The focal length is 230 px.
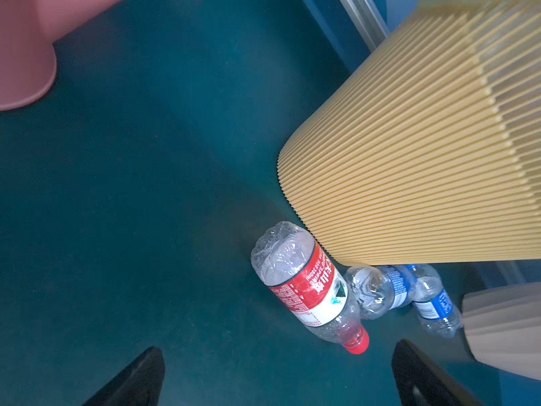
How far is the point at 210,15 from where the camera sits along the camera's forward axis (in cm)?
29.7

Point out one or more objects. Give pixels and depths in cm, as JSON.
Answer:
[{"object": "red-labelled bottle", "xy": [309, 288], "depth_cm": 19.3}]

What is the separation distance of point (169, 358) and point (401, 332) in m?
0.364

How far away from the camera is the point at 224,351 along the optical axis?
0.642ft

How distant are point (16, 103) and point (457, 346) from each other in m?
0.747

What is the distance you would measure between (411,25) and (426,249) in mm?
173

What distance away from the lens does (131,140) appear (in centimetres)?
20.3

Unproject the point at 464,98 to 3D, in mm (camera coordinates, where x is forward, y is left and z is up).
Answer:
(139, -115, 57)

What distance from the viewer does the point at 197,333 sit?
0.615 ft

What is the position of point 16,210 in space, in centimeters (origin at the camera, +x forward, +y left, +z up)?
(15.0, 16.4, -0.5)

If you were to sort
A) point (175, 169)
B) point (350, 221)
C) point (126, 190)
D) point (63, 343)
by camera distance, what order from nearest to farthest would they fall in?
point (63, 343), point (126, 190), point (175, 169), point (350, 221)

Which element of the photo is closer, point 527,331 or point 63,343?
point 63,343

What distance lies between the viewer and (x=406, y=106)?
16.4 centimetres

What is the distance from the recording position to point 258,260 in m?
0.208

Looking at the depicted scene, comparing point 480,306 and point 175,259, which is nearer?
point 175,259

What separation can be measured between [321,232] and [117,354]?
0.226 metres

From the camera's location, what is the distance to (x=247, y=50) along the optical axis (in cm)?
31.9

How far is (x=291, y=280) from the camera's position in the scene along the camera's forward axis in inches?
7.52
